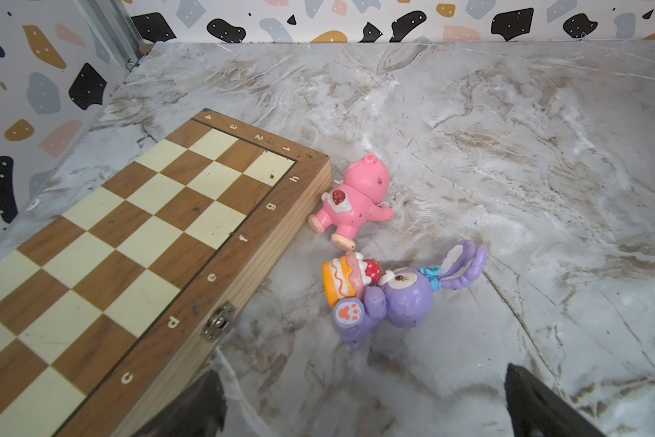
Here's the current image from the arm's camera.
Which of the pink toy at (353,200) or the purple toy at (397,300) sits with a smaller gap to the image's upper border?

the pink toy

Ranked by vertical place in the image, with rank 1 nearest the top edge, which of the purple toy at (397,300) or the pink toy at (353,200) has the higher-numbered rank?

the purple toy

Would the small chessboard at (91,309) mostly fit inside a crop of the image's right half?

no

